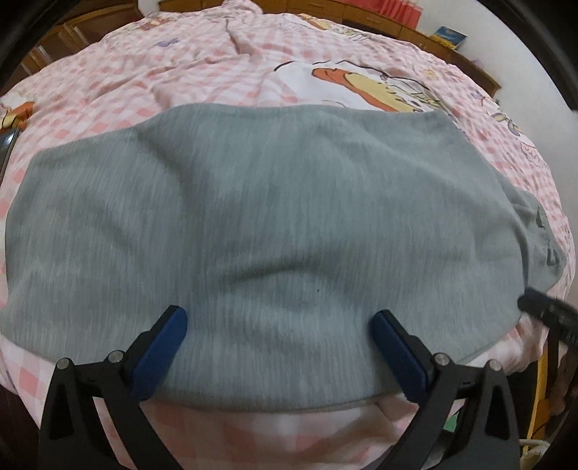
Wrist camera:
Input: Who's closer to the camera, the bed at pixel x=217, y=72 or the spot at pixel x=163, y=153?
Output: spot at pixel x=163, y=153
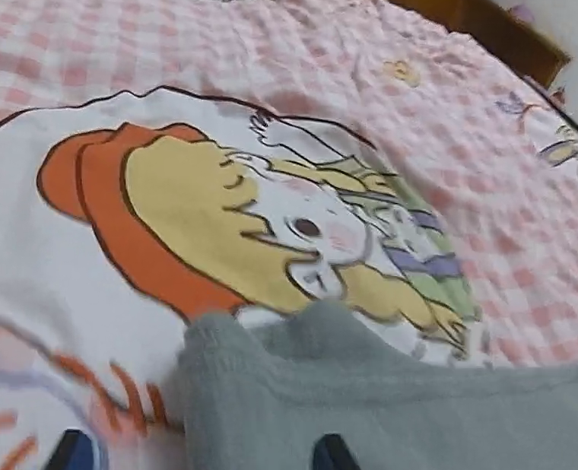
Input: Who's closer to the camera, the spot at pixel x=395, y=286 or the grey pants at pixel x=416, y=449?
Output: grey pants at pixel x=416, y=449
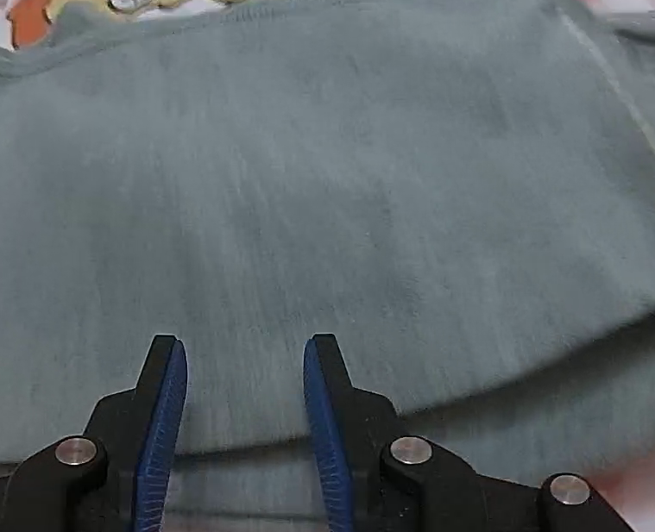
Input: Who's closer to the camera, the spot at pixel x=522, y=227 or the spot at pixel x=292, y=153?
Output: spot at pixel x=522, y=227
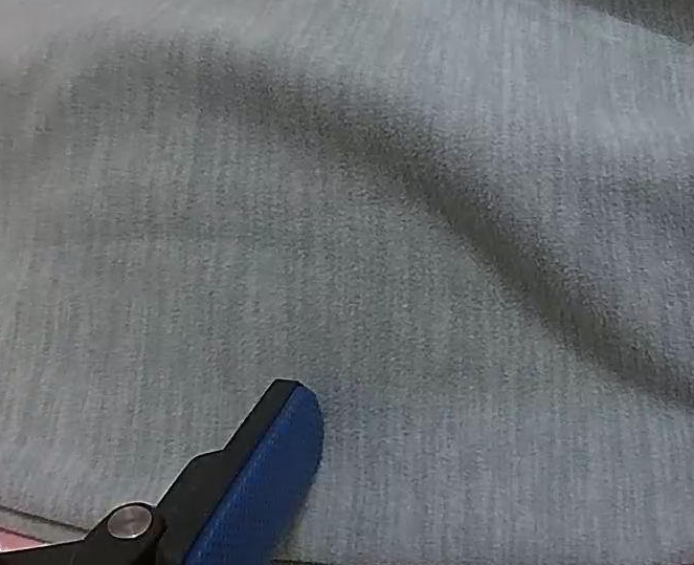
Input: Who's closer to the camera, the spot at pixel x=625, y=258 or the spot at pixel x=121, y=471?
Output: spot at pixel x=625, y=258
